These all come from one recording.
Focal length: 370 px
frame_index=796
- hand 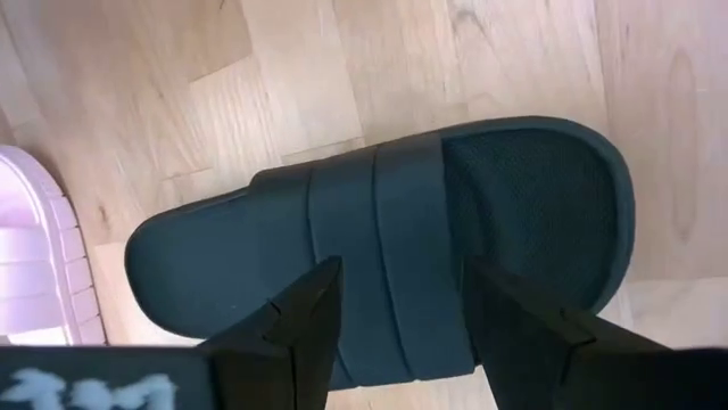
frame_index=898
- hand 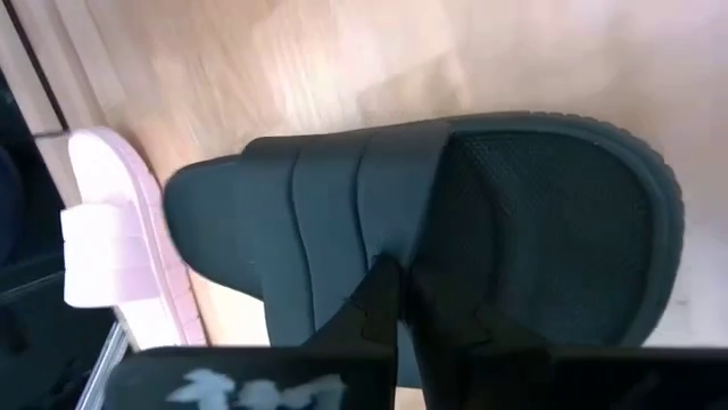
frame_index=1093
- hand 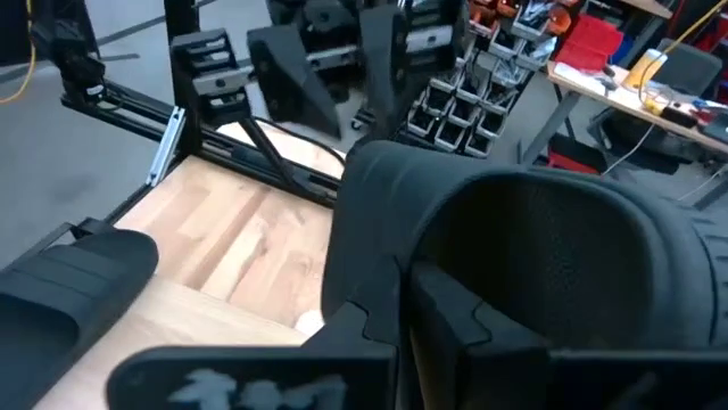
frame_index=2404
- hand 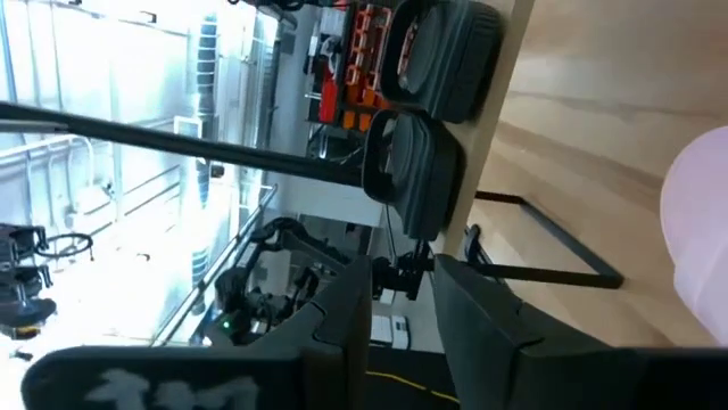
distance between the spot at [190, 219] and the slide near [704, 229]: 198.9 inches
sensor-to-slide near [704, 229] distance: 7.4 inches
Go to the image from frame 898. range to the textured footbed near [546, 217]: 4.6 inches
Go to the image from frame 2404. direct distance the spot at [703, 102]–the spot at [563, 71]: 8.3 inches
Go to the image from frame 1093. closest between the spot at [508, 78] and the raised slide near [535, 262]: the raised slide near [535, 262]
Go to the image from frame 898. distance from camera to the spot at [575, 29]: 4.3 inches
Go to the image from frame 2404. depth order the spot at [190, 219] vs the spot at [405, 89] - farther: the spot at [190, 219]
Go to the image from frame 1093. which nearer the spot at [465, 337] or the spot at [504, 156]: the spot at [465, 337]
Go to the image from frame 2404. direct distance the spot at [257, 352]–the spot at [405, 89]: 15.1 inches
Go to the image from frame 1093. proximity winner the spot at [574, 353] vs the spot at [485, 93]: the spot at [574, 353]
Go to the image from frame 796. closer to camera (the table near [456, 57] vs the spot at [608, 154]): the spot at [608, 154]
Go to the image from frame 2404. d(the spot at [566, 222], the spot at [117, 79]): 154.3 inches
